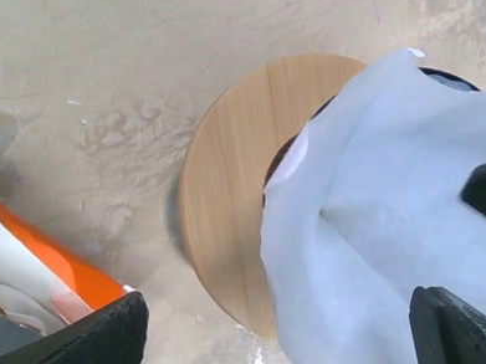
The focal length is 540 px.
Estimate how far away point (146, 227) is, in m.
0.318
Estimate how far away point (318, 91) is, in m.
0.213
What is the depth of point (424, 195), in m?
0.139
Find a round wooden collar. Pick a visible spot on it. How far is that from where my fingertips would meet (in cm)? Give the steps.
Where the fingertips would meet: pixel (287, 297), depth ~ 14.8 cm
Round wooden collar: pixel (223, 205), depth ~ 19.5 cm
Forward = object depth - fingertip depth = 19.5 - 14.8 = 4.7 cm
Right of the fingertips ~ -2.6 cm
Down from the fingertips ~ -2.6 cm
Total distance = sqrt(forward**2 + right**2 + down**2) = sqrt(4.7**2 + (-2.6)**2 + (-2.6)**2) = 6.0 cm
